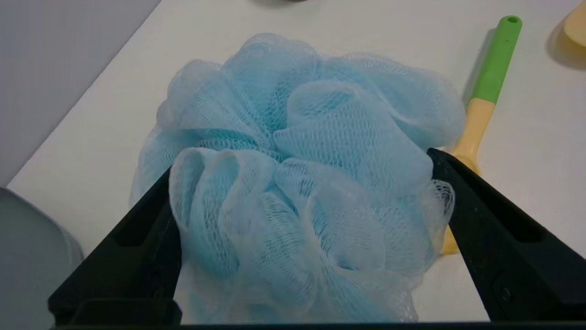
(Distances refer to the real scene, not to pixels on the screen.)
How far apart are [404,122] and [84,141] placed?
10.22 inches

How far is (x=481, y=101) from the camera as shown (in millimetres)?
179

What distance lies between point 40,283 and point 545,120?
34.6cm

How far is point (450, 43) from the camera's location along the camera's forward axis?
218 millimetres

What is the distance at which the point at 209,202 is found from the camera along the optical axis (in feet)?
0.262

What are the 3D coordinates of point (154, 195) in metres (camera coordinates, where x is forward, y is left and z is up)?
(0.090, 0.042, -0.009)

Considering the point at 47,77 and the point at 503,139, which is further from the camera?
the point at 47,77

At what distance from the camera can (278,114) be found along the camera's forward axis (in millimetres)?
95

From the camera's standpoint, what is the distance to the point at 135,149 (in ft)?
0.762

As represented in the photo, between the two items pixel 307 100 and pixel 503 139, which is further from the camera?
pixel 503 139

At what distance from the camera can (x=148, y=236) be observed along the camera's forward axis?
3.05 inches

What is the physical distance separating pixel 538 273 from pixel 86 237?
0.821ft

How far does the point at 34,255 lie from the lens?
20.5 cm

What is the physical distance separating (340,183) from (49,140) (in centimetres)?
28.3

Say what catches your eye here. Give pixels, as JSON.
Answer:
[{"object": "fluffy light-blue mesh bath pouf", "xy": [302, 183]}]

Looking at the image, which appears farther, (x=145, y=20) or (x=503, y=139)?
(x=145, y=20)

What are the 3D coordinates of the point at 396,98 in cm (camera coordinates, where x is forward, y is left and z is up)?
(9.6, -3.4, 2.2)

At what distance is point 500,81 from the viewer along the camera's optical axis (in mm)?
185
